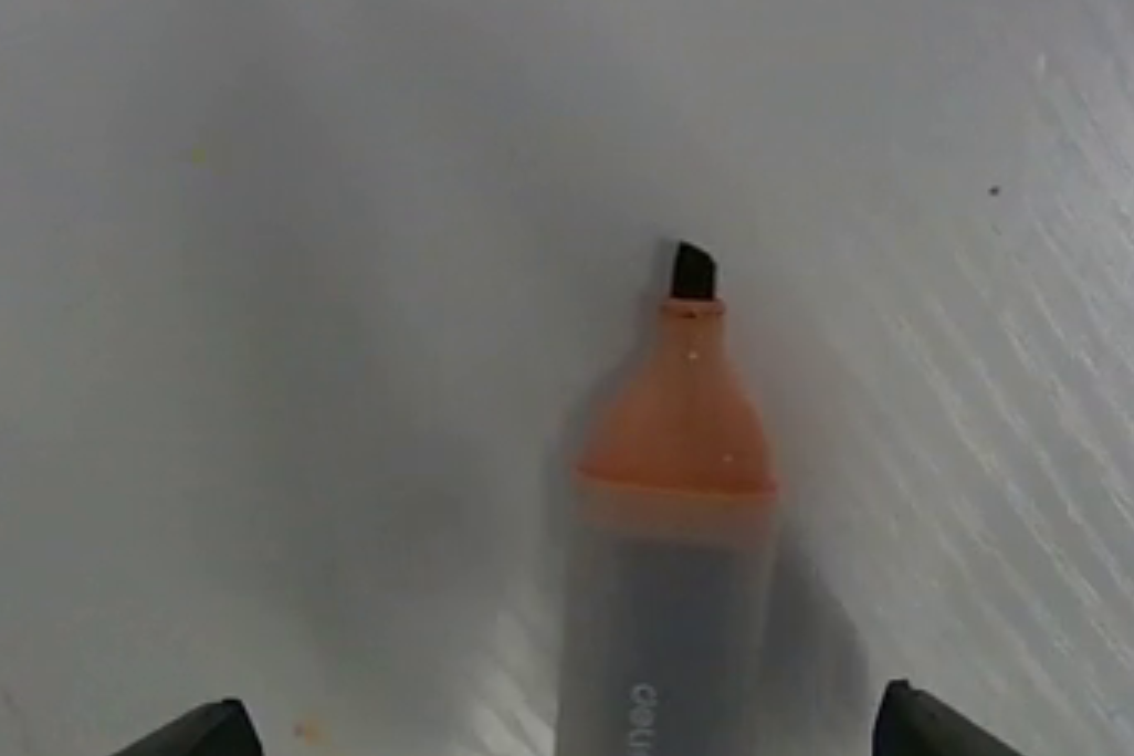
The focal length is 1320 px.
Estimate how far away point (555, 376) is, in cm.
15.0
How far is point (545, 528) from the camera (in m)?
0.155
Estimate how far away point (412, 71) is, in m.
0.142
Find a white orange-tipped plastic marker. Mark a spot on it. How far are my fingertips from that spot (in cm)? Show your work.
Where the fingertips would meet: at (564, 719), depth ≈ 14.9 cm
White orange-tipped plastic marker: at (674, 475), depth ≈ 14.1 cm
Ahead = object depth - fingertip depth = 14.1 - 14.9 = -0.8 cm
Right of the fingertips ≈ 1.2 cm
Down from the fingertips ≈ -2.7 cm
Total distance = sqrt(ahead^2 + right^2 + down^2) = sqrt((-0.8)^2 + 1.2^2 + (-2.7)^2) = 3.1 cm
